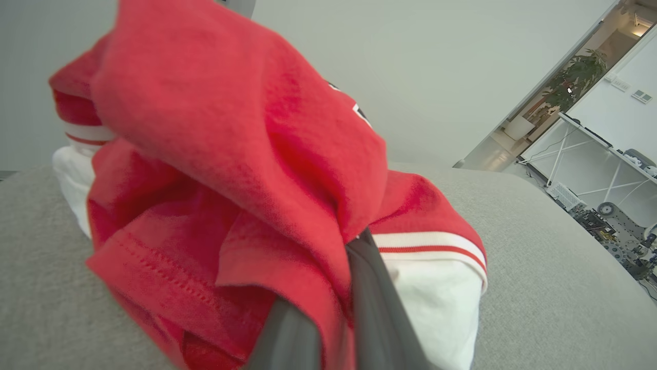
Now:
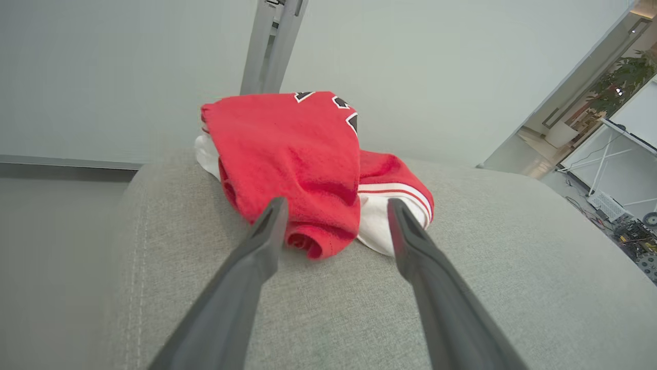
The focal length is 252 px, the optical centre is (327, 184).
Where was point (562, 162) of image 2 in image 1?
[522, 154]
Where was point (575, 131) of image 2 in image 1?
[531, 125]
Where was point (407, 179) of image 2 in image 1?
[452, 222]
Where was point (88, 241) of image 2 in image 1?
out of view
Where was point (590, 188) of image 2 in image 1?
[548, 179]
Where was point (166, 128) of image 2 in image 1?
hidden
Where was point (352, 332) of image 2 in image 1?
out of view
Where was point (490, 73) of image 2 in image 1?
[481, 63]
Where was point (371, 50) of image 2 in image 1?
[355, 25]
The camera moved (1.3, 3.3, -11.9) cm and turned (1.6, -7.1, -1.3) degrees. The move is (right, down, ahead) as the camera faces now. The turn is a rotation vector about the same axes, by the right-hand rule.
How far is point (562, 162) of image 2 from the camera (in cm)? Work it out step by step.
Match in image 1: (522, 154)
Lens distortion: too large to triangulate
Depth by eye ≈ 298.1 cm
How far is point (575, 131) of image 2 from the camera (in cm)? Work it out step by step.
Match in image 1: (531, 125)
Lens distortion: too large to triangulate
Depth by eye ≈ 314.1 cm
